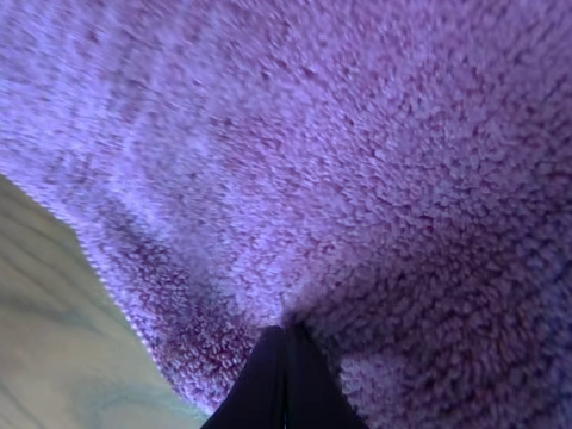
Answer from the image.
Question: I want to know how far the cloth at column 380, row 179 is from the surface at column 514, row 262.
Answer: 3.0 centimeters

